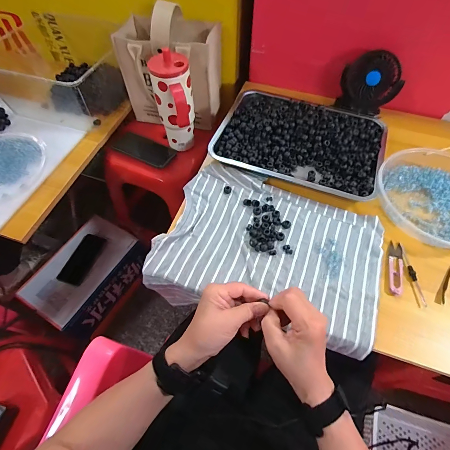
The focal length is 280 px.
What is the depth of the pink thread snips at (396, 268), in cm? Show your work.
Opposite edges: (395, 243), (395, 296)
Real span ≈ 9.0 cm
Apparent span = 296 - 243 = 53 px
Distance from the camera = focal length * real span / apparent span = 280 * 9.0 / 53 = 47.5 cm
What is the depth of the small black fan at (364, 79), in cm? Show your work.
Opposite edges: (339, 82), (404, 82)
Real span ≈ 14.7 cm
Apparent span = 404 - 339 = 65 px
Distance from the camera = focal length * real span / apparent span = 280 * 14.7 / 65 = 63.3 cm
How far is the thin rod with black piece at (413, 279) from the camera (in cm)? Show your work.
Opposite edges: (402, 246), (423, 307)
Real span ≈ 10.9 cm
Apparent span = sqrt((423 - 402)^2 + (307 - 246)^2) = 65 px
Distance from the camera = focal length * real span / apparent span = 280 * 10.9 / 65 = 47.0 cm
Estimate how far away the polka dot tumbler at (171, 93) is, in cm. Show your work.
Opposite edges: (164, 48), (187, 150)
Real span ≈ 24.5 cm
Apparent span = sqrt((187 - 164)^2 + (150 - 48)^2) = 105 px
Distance from the camera = focal length * real span / apparent span = 280 * 24.5 / 105 = 65.3 cm
